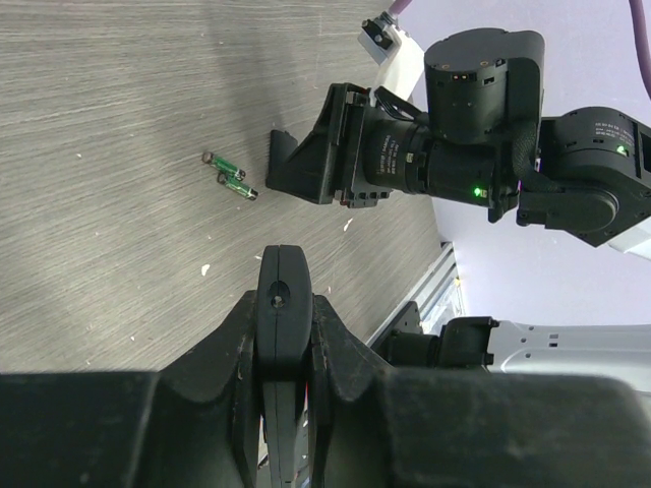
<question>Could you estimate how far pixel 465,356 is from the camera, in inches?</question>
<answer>20.3 inches</answer>
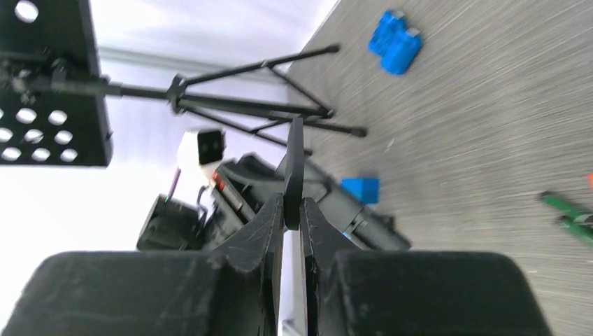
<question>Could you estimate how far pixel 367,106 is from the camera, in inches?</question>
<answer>20.0 inches</answer>
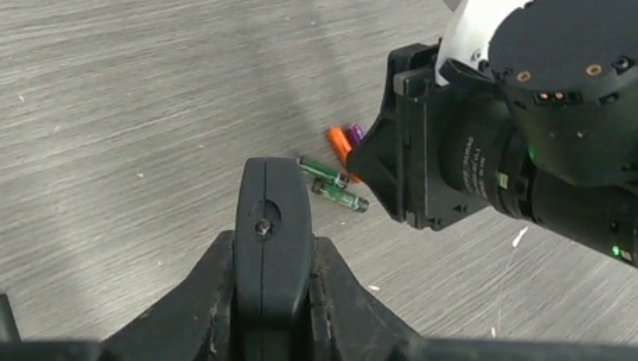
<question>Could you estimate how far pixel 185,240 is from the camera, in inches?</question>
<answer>14.2 inches</answer>
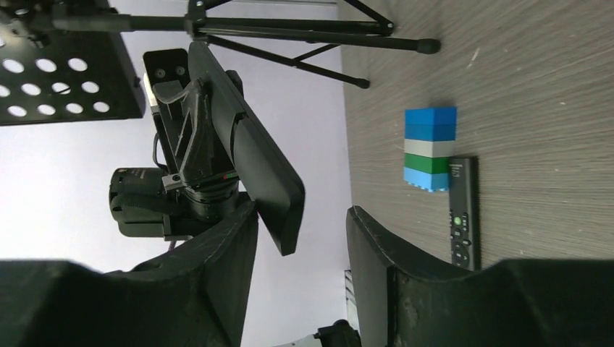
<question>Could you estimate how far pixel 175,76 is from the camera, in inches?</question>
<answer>11.7 inches</answer>
